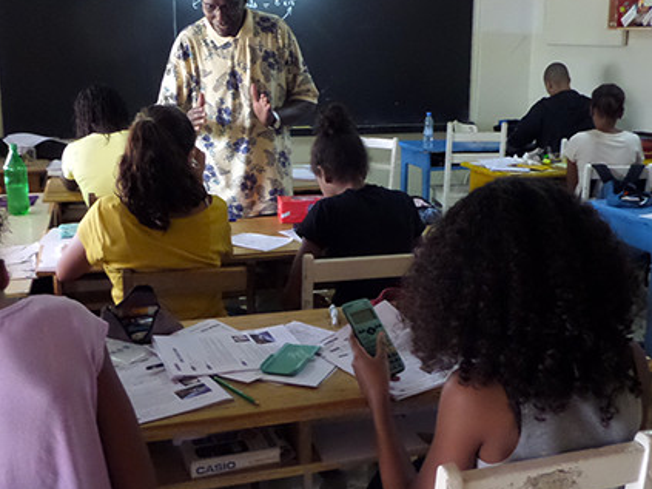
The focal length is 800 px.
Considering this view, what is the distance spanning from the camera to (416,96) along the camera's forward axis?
6120mm

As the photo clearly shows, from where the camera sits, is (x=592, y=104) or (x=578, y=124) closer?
(x=592, y=104)

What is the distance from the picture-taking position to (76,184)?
3720mm

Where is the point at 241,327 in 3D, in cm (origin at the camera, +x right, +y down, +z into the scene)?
(-21, 20, 196)

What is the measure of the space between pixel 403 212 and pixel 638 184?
7.05 ft

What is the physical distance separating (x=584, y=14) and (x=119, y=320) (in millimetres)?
4971

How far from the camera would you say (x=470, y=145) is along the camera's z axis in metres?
5.70

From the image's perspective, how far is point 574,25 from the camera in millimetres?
5925

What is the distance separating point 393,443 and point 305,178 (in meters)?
3.19

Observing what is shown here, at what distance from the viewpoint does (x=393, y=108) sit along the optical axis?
19.9ft

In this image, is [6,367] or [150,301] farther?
[150,301]

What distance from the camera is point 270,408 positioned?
4.94 feet

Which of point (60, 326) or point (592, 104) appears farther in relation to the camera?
point (592, 104)

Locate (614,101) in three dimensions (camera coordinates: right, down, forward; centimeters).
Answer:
(156, -77, 430)

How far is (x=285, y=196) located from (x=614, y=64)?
3351 millimetres

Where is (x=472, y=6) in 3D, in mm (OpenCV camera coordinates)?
(1122, -1815, 6153)

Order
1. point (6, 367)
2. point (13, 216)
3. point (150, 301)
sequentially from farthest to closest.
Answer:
point (13, 216) > point (150, 301) > point (6, 367)

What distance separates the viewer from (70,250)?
2.37 m

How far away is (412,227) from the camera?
2592 millimetres

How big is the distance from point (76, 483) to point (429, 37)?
5.41 m

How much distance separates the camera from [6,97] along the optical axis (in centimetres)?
523

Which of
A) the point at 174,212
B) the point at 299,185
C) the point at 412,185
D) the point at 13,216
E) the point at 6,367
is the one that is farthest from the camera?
the point at 412,185

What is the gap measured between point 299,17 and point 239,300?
2451mm
